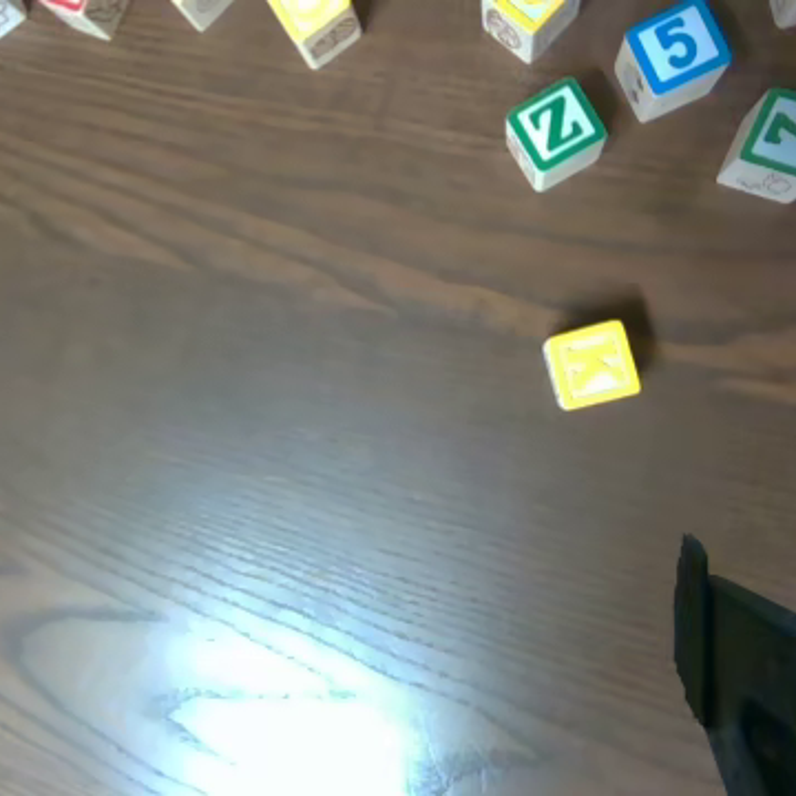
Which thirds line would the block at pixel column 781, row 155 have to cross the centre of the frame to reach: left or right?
left
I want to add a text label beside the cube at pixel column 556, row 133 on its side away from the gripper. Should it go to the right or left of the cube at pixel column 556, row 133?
right
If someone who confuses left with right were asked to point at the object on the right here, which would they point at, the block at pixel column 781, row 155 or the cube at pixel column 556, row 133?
the cube
